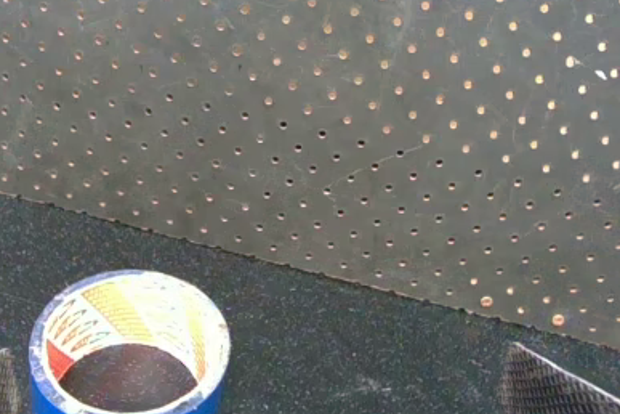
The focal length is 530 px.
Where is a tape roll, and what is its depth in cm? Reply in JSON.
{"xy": [132, 307], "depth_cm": 27.4}
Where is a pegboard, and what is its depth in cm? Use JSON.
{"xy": [446, 116], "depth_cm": 31.8}
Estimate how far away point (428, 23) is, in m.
0.299
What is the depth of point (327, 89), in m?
0.323
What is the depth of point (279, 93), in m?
0.330
